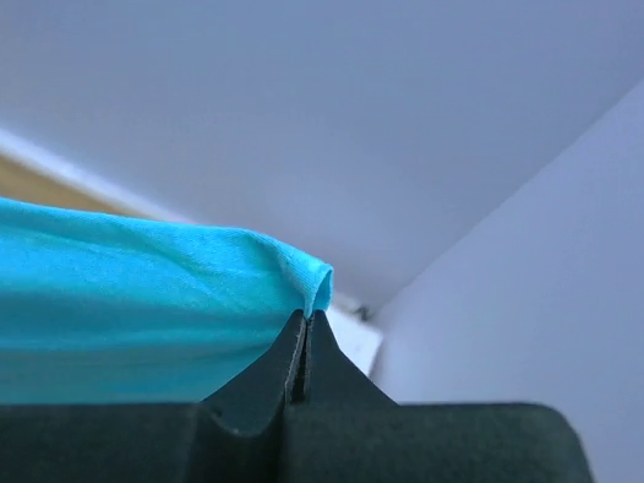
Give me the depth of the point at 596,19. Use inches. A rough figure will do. The estimated depth of the point at 596,19 from the camera is 19 inches.
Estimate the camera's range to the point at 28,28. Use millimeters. Along the camera's viewing axis, the point at 28,28 is 597 millimeters out.
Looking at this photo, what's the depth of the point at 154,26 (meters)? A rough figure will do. The estimated depth of the point at 154,26 from the camera is 0.56 meters.
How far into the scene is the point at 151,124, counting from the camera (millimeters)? The depth of the point at 151,124 is 671 millimeters.
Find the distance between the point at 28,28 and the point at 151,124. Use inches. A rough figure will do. The actual distance between the point at 28,28 and the point at 151,124 is close to 7 inches.
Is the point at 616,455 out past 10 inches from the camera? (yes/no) yes
